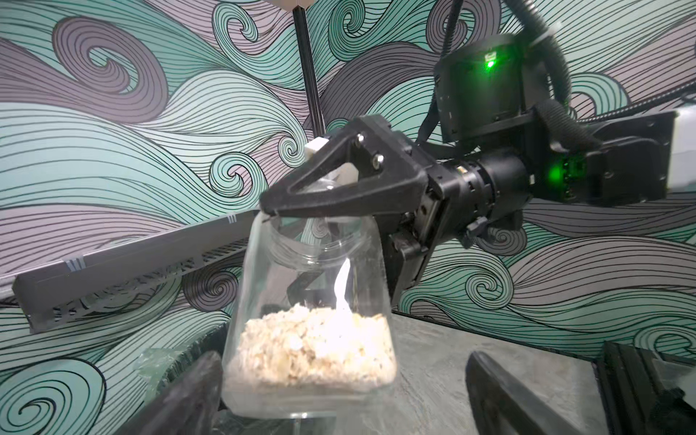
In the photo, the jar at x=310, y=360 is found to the left of the gripper.
